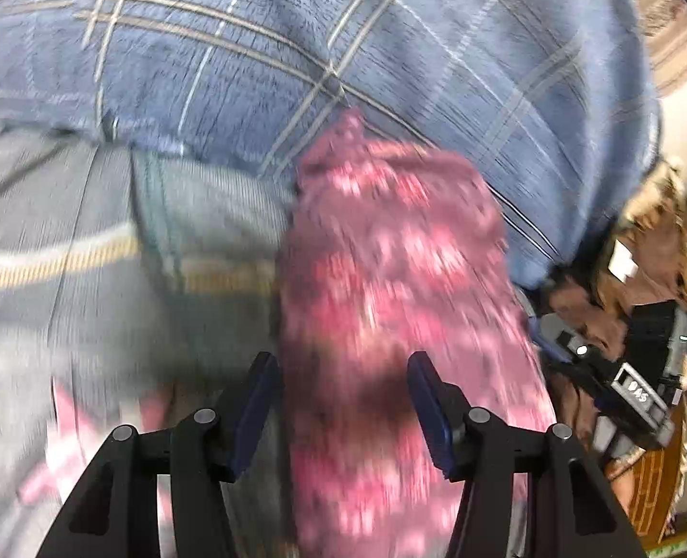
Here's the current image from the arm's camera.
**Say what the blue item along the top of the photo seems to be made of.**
It seems to be made of woven fabric, like denim.

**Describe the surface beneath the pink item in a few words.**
A greyish patchwork-style fabric

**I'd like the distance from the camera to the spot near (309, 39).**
The depth of the spot near (309, 39) is 0.140 m.

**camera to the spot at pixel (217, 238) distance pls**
From the viewpoint of this photo, the spot at pixel (217, 238) is 0.156 m away.

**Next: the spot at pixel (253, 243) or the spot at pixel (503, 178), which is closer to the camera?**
For the spot at pixel (253, 243) versus the spot at pixel (503, 178), closer to the camera is the spot at pixel (253, 243).

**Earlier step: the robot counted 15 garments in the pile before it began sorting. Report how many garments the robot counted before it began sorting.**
The robot counted 15 garments.

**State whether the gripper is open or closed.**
It is open.

